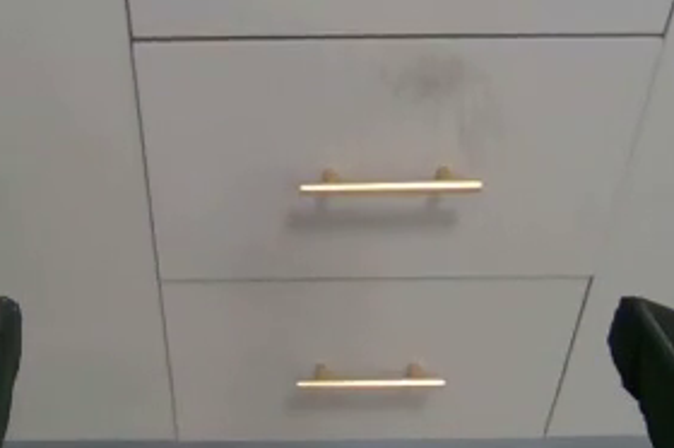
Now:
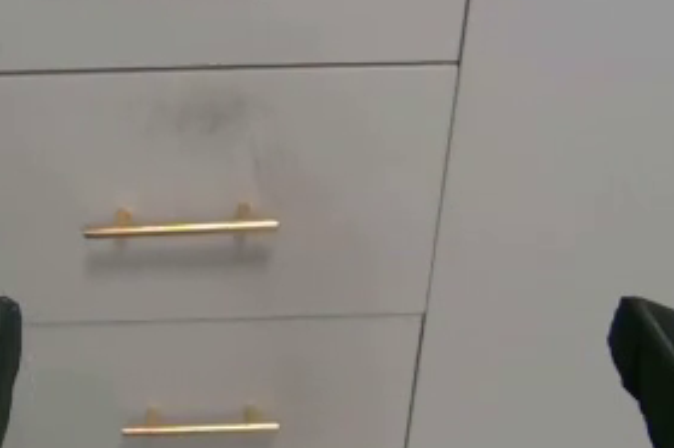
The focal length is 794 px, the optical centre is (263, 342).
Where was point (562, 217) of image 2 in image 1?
out of view
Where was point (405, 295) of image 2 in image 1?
[577, 257]
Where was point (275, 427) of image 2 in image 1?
[439, 384]
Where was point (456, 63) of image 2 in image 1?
[661, 36]
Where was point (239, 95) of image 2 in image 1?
[456, 62]
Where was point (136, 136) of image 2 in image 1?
[355, 99]
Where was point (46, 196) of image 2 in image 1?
[262, 155]
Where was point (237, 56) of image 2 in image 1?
[460, 25]
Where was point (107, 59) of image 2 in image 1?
[341, 25]
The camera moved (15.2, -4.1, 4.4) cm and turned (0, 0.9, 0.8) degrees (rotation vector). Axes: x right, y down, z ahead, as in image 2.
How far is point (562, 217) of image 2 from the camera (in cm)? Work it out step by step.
Match in image 1: out of view, so can't triangulate
Depth by eye ≈ 63.6 cm
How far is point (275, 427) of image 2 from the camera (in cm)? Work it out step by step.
Match in image 1: (439, 384)
Lens distortion: small
Corrected for the turn = (439, 384) rotated by (0, -0.9, -0.8) degrees = (427, 381)
Disparity in x = 427 - 275 = 152 px
Pixels from centre = 427 - 263 = 164 px
Depth = (focal length · move right - pixels from centre · move ahead) / disparity = (794 · 15.2 - 164 · 4.4) / 152 = (12068.8 - 721.6) / 152 = 11347.2 / 152 = 74.7 cm
